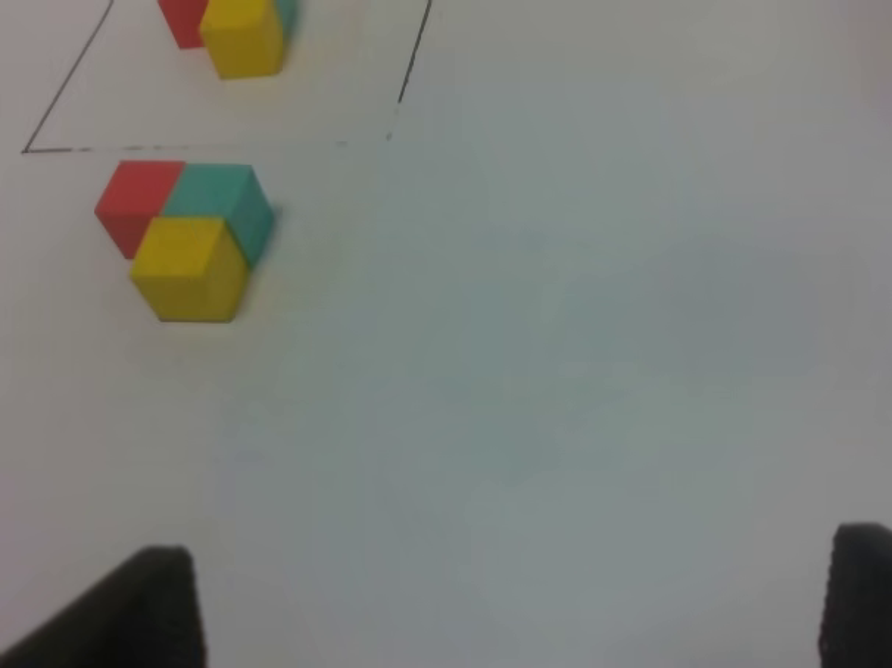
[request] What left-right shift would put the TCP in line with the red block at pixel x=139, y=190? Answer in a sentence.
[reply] Measured sideways from the fingers, the position of the red block at pixel x=139, y=190 is 15.8cm left.
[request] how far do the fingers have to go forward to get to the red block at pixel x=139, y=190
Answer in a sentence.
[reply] In the gripper's forward direction, the gap from the tips to the red block at pixel x=139, y=190 measures 35.1cm.
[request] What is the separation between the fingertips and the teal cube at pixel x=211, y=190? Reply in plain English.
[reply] Straight-line range from the fingertips to the teal cube at pixel x=211, y=190: 36.6cm.
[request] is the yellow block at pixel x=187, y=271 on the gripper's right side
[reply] no
